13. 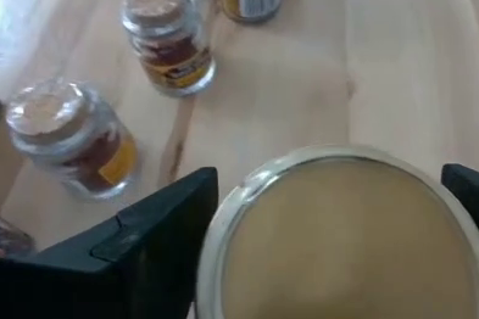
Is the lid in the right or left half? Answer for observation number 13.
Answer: left
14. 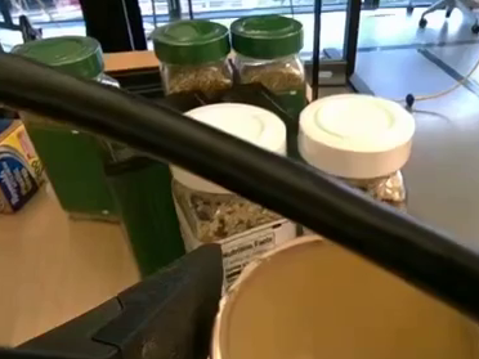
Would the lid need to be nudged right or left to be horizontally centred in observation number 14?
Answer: left
